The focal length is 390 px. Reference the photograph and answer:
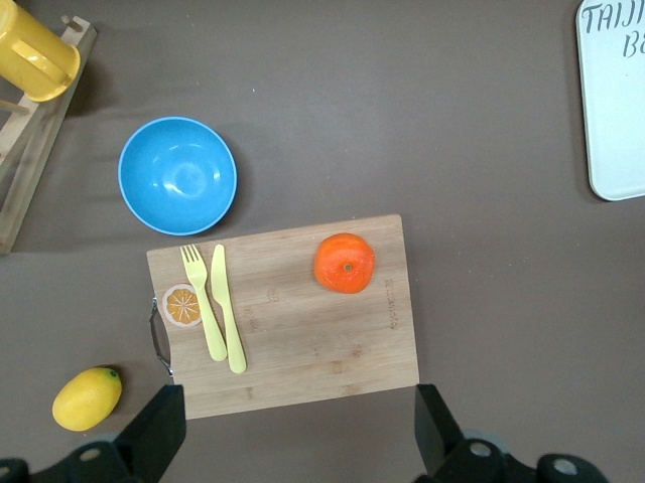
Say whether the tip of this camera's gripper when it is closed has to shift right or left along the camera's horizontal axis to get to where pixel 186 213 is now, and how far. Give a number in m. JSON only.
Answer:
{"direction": "left", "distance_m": 0.161}

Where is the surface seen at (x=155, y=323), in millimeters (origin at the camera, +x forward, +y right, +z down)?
(520, -227, 104)

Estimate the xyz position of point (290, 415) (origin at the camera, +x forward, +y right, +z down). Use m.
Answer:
(0.547, -0.049, 0.238)

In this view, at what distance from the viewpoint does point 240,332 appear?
51.5cm

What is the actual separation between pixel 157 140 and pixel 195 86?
0.087 metres

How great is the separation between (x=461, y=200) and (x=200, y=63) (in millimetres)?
376

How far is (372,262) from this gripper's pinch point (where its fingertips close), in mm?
308

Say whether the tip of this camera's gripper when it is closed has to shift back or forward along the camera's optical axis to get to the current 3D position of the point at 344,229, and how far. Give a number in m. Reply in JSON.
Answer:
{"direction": "forward", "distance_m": 0.339}

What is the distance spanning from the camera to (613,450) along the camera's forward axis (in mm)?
573

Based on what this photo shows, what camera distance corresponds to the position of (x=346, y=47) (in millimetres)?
485

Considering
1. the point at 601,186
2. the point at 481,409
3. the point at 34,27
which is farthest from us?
the point at 481,409

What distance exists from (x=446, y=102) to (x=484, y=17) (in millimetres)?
113

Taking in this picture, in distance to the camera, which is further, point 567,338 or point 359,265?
point 567,338

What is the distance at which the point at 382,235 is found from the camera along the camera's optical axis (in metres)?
0.505

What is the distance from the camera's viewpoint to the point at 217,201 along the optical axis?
478 mm

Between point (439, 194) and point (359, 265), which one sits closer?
point (359, 265)

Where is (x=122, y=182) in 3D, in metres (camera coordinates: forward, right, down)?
(0.443, -0.232, -0.072)

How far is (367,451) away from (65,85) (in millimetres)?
594

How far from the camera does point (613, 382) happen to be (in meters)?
0.559

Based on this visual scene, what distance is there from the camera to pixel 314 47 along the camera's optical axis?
484 millimetres

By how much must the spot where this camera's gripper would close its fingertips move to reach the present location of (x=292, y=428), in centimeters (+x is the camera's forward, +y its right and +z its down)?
(38.5, -3.6, 19.6)

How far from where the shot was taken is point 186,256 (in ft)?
1.623

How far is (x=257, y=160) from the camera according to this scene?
19.67 inches

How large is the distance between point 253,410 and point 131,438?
452 millimetres

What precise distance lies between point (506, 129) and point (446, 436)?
0.487 metres

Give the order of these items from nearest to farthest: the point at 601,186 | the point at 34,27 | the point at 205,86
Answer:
the point at 34,27 < the point at 205,86 < the point at 601,186

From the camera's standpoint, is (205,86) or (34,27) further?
(205,86)
